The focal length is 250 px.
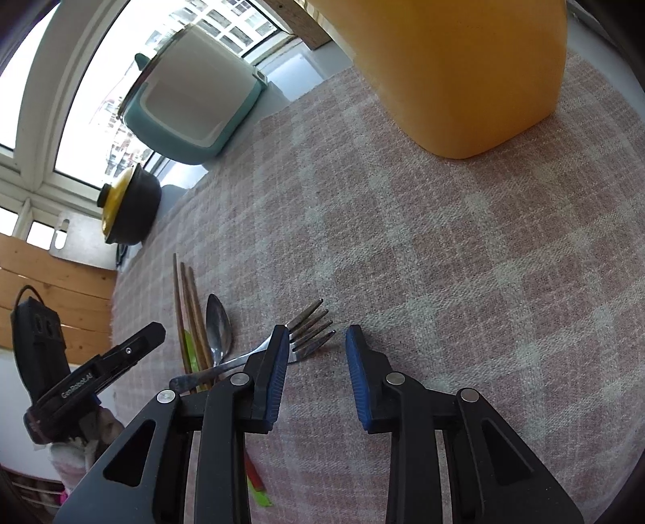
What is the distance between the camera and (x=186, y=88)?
192mm

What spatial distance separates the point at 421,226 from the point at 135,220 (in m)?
0.449

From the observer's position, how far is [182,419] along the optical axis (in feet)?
0.203

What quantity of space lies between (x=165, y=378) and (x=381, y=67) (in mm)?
339

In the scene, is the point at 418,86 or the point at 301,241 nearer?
the point at 418,86

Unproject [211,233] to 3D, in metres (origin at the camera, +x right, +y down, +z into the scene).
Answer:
(-0.106, -0.035, 0.230)

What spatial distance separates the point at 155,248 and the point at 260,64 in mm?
359

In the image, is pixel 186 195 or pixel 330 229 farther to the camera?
pixel 186 195

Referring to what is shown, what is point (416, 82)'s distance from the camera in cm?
7.1

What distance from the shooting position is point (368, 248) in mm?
134

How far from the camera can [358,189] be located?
0.146 m

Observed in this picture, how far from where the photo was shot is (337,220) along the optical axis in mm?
150

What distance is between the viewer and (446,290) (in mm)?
106

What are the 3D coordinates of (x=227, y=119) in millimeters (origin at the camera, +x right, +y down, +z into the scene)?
(-110, -181, 247)

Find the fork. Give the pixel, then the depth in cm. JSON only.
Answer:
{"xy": [311, 326], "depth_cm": 14.1}

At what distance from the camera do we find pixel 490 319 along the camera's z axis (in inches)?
3.56

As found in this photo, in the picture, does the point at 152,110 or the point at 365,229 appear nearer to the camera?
the point at 365,229

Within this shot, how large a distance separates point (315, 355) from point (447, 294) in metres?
0.079
